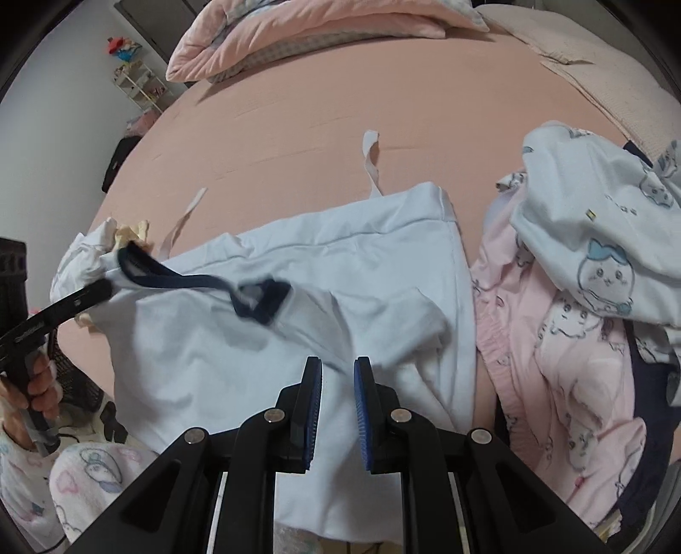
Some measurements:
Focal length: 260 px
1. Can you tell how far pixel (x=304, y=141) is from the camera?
284 millimeters
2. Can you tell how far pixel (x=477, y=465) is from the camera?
54 millimeters
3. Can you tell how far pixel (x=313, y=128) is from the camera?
290 millimeters
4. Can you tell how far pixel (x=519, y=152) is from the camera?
181 millimeters
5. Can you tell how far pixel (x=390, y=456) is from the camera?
67 millimeters
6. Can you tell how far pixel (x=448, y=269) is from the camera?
167 millimeters
